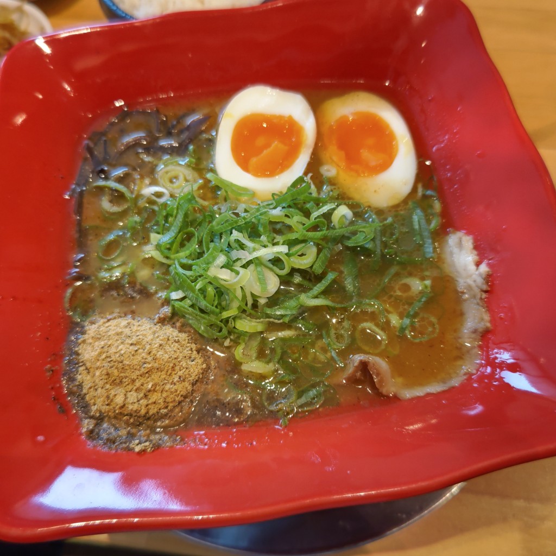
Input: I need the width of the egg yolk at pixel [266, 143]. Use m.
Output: around 0.033 meters
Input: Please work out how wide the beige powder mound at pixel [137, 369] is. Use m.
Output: around 0.045 meters
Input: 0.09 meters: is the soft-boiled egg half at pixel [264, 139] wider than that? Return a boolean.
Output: false
